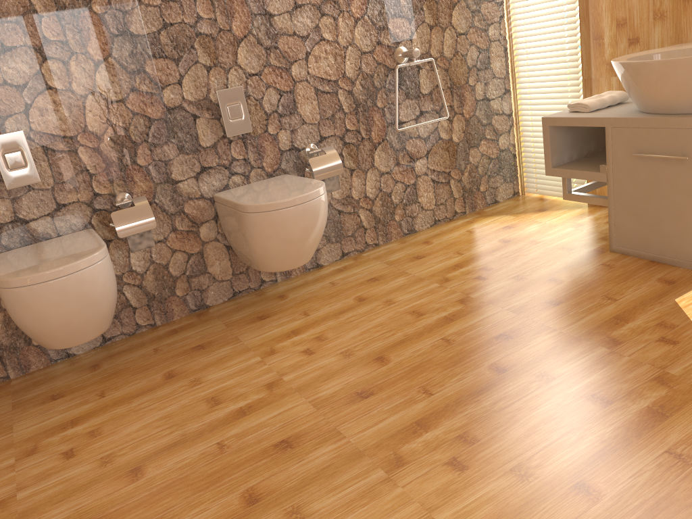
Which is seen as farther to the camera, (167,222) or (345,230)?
(345,230)

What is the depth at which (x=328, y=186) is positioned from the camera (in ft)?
9.07

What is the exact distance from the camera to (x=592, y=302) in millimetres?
2155

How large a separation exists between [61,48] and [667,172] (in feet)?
7.56

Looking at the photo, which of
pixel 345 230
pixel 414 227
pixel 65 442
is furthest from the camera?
pixel 414 227

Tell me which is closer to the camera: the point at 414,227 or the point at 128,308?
the point at 128,308

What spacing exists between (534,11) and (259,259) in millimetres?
1957

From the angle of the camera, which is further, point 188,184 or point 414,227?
point 414,227

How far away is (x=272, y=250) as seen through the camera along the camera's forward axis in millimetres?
2400

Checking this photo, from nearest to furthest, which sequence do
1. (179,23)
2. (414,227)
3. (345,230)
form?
(179,23), (345,230), (414,227)

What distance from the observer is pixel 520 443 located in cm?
151

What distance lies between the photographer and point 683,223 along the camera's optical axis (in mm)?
2231

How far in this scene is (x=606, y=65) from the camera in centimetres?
286

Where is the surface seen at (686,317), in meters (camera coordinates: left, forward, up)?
(-1.10, 1.94, -0.19)

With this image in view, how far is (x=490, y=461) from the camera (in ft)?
4.83

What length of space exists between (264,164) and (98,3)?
0.91m

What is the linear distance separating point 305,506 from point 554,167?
75.6 inches

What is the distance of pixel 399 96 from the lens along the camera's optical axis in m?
3.02

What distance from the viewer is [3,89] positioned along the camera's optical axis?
7.16 ft

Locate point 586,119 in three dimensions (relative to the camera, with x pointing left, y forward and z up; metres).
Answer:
(-0.99, 2.46, 0.57)

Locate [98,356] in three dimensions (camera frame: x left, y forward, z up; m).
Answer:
(1.03, 2.48, -0.40)

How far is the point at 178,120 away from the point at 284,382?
1.22 m

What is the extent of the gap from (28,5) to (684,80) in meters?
2.34
